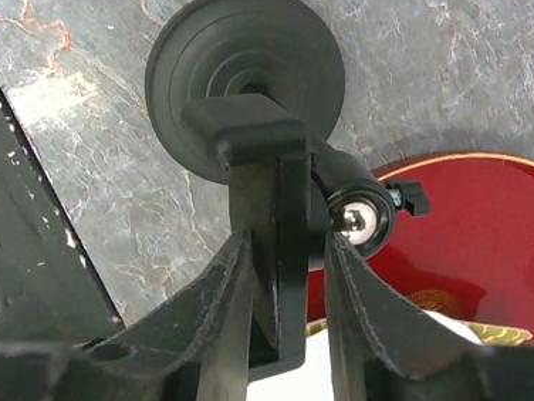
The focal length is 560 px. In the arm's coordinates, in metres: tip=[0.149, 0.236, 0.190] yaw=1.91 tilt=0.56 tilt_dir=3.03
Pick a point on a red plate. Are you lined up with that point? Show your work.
Red plate: at (507, 250)
Where the gripper would land: (288, 243)
Error right in the picture ≈ 0.217 m
Error up in the picture ≈ -0.137 m
Picture right, in the arm's axes = (cos(yaw), sin(yaw)) = (cos(1.91), sin(1.91)) = (-0.333, 0.943)
Picture up, in the arm's axes = (-sin(yaw), cos(yaw)) = (-0.943, -0.333)
Move = error right × picture right + error up × picture up = 0.217 × (-0.333, 0.943) + (-0.137) × (-0.943, -0.333) = (0.057, 0.250) m
Goal = tip + move = (0.149, 0.236) + (0.057, 0.250) = (0.206, 0.486) m
Length of the move = √(0.057² + 0.250²) = 0.256 m
Lined up (within 0.02 m)? 0.256 ≥ 0.02, so no
